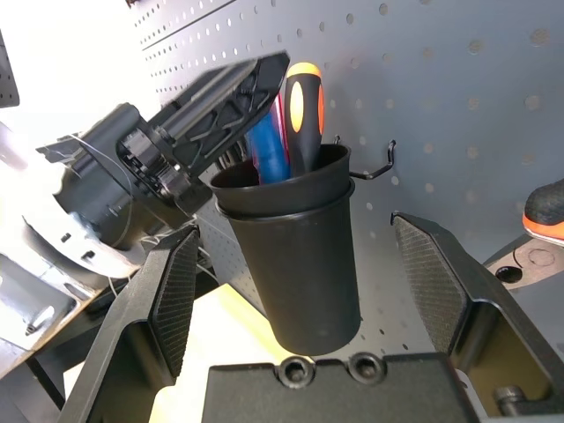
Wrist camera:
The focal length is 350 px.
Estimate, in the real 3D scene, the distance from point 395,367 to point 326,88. Roughly 22.3 cm in a straight line.
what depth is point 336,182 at Close to 18.6 cm.
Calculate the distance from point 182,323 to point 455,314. They're about 7.4 cm apart.
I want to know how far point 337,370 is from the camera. Approximately 6.1 cm.
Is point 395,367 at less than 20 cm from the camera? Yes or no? yes
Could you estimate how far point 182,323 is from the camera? Somewhere near 10.2 cm.
